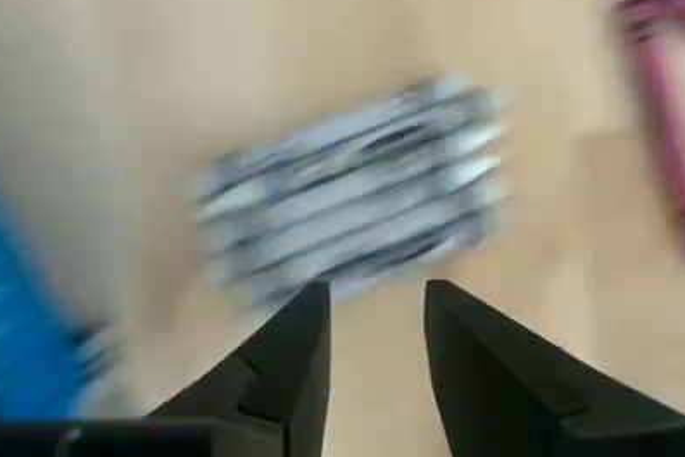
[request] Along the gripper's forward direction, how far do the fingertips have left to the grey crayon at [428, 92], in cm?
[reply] About 7.2cm.
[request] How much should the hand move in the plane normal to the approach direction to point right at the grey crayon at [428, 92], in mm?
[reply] 18mm to the right, 29mm up.
